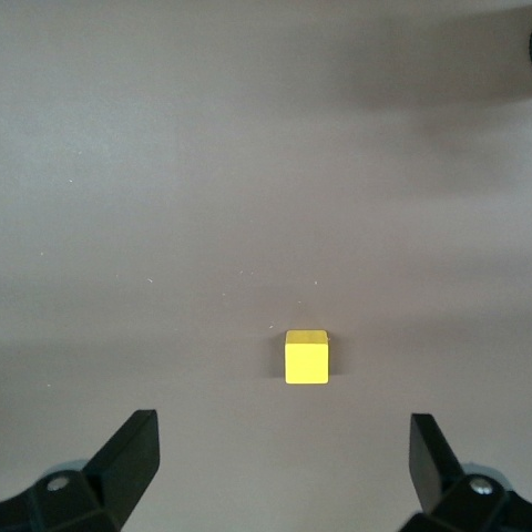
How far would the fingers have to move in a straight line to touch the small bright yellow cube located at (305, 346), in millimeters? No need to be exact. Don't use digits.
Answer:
Three hundred twenty-seven millimetres.
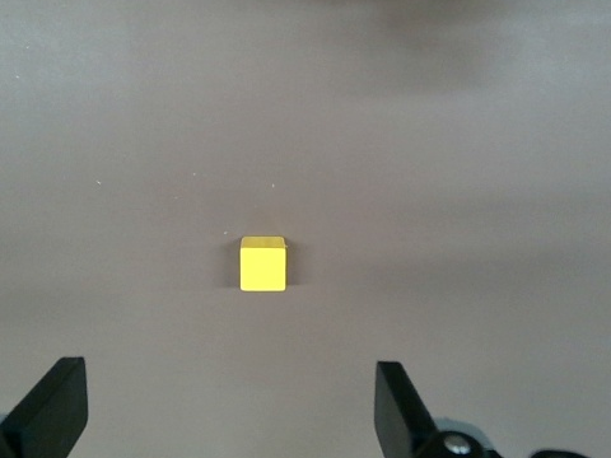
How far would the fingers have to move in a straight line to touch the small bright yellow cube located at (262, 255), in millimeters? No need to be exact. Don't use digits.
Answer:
Three hundred seventy-one millimetres.
